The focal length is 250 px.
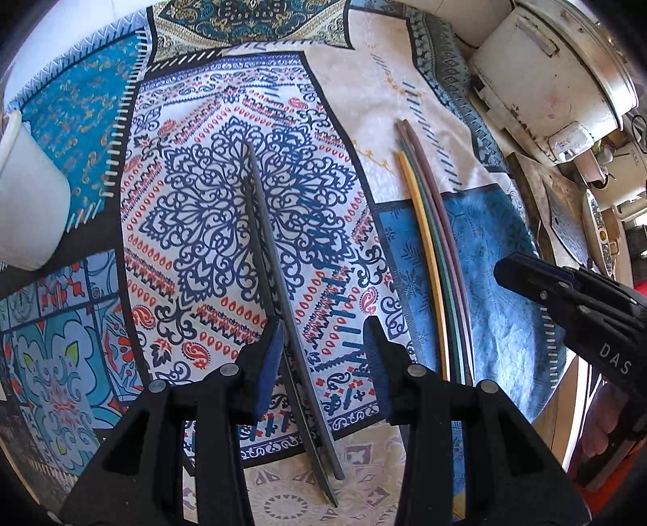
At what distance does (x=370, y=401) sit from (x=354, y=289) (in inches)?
2.89

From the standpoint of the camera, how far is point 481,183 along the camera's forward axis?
0.204 metres

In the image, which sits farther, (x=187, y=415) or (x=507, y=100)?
(x=507, y=100)

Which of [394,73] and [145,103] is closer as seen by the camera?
[145,103]

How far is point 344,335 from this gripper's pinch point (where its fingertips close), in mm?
21

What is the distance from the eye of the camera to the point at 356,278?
0.154m

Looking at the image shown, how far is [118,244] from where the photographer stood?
0.388 feet

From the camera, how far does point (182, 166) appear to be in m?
0.141

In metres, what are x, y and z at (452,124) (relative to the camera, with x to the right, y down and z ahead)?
(0.143, -0.152, 0.220)

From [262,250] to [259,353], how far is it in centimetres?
7.1

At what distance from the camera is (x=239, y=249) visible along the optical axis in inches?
5.52

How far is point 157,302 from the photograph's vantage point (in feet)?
0.393

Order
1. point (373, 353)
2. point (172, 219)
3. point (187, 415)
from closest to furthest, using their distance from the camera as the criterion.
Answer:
point (187, 415), point (373, 353), point (172, 219)

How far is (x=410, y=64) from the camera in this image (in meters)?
0.247

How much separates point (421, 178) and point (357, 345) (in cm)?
14.0

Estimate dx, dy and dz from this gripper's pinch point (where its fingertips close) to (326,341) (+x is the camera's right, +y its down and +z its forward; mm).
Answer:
(2, 12, 10)

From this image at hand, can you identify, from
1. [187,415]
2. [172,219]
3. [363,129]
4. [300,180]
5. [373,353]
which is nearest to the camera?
[187,415]

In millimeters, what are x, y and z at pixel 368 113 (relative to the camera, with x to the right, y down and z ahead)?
(40, -132, 192)

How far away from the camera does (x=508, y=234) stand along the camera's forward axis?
0.204 meters

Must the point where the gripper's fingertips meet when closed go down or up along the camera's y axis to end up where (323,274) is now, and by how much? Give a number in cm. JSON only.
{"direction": "up", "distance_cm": 2.7}

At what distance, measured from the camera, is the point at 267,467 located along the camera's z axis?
112 mm

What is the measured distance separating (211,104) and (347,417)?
24.7cm

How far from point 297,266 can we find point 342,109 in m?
0.142

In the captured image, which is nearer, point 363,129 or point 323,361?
point 323,361

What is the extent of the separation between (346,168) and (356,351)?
0.122 metres

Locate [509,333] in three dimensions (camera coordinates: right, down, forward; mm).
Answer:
(179, 70, 183)

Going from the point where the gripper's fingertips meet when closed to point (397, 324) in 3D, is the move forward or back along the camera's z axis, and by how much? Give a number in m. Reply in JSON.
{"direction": "forward", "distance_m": 0.024}
